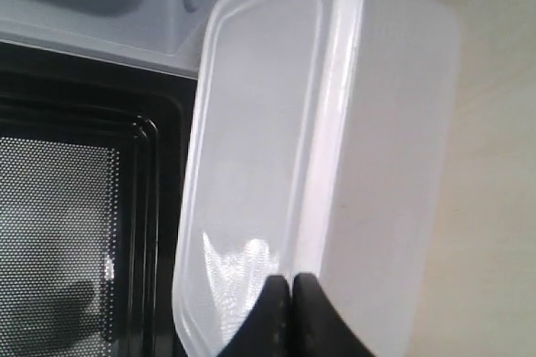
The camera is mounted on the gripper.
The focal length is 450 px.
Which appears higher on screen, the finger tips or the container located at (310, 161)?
the container located at (310, 161)
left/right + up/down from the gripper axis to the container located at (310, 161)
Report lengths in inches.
right by 0.3; up by 1.1
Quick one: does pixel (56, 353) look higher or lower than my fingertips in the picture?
lower
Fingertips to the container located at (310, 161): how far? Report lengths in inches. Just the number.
1.9
